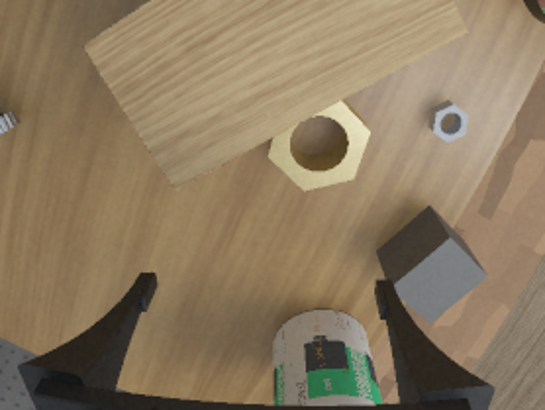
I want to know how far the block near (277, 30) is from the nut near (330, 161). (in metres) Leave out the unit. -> 0.084
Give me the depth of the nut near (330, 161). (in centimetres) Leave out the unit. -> 21.2
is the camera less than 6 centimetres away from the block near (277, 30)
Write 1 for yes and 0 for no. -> 0
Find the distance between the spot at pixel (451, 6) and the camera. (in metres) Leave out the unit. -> 0.135
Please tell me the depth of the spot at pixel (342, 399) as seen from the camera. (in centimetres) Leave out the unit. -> 20.0
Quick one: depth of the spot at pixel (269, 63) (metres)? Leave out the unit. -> 0.144
